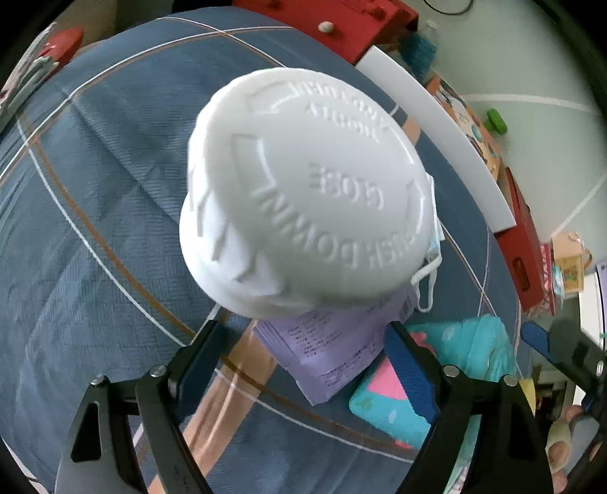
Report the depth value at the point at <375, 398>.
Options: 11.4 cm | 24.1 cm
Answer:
11.4 cm
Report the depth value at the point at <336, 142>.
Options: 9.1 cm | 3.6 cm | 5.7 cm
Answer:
3.6 cm
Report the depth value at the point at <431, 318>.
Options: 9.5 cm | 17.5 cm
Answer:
17.5 cm
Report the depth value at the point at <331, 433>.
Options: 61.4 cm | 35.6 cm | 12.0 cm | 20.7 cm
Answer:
12.0 cm
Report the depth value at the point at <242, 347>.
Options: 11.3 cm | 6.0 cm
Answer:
11.3 cm
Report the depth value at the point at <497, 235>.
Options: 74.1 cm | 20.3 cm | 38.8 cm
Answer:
38.8 cm
